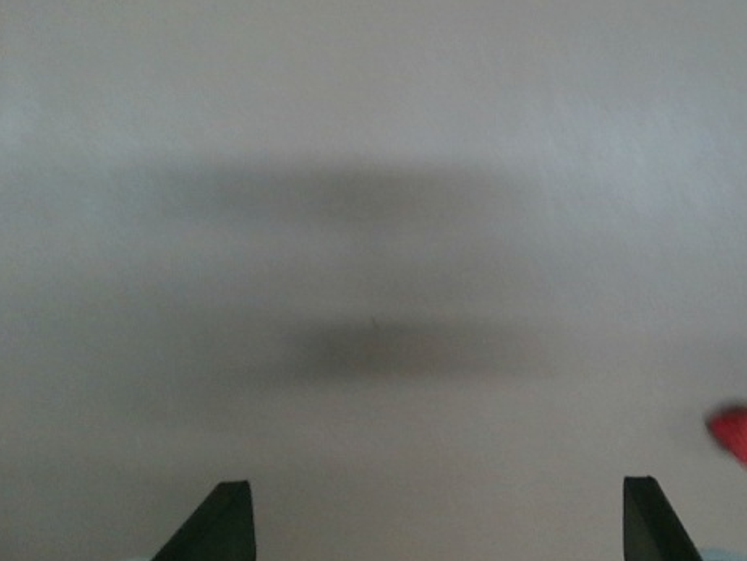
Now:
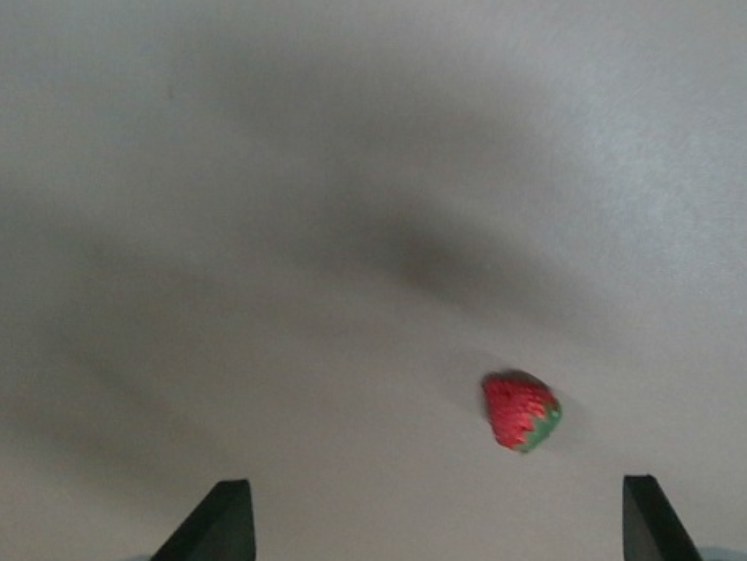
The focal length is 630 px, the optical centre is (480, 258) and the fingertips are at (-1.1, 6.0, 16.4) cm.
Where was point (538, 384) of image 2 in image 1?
out of view
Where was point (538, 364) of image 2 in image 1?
[742, 389]
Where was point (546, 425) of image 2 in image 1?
out of view
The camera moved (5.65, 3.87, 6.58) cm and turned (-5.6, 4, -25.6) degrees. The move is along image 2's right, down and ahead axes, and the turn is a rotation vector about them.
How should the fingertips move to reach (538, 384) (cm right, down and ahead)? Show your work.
Same point in image 1: out of view, so can't triangulate
Depth ~ 30.1 cm
Right of the camera = (x - centre x) * depth / focal length = (538 - 480) * 30.1 / 630 = 2.8 cm
Down from the camera = (y - centre y) * depth / focal length = (384 - 258) * 30.1 / 630 = 6.0 cm
From the fingertips = (right, down, depth) - fingertips = (2.8, 6.0, 30.1) - (-1.1, 6.0, 16.4) = (3.9, 0.0, 13.7) cm
If I closed now, would that point be between the fingertips? no
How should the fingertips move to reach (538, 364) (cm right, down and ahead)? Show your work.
Same point in image 1: (742, 389)
Lens distortion: small
Corrected for the turn = (742, 389) rotated by (5.6, -4, 25.6) degrees = (623, 411)
Shift in x = 623 - 538 = 85 px
Pixels from centre = 623 - 480 = 143 px
Depth = (focal length * move right - pixels from centre * move ahead) / shift = (630 * 5.65 - 143 * 6.58) / 85 = (3559.5 - 940.94) / 85 = 2618.56 / 85 = 30.8 cm
Right of the camera = (x - centre x) * depth / focal length = (538 - 480) * 30.8 / 630 = 2.8 cm
Down from the camera = (y - centre y) * depth / focal length = (364 - 258) * 30.8 / 630 = 5.2 cm
From the fingertips = (right, down, depth) - fingertips = (2.8, 5.2, 30.8) - (-1.1, 6.0, 16.4) = (3.9, -0.8, 14.4) cm
If I closed now, would that point be between the fingertips? no
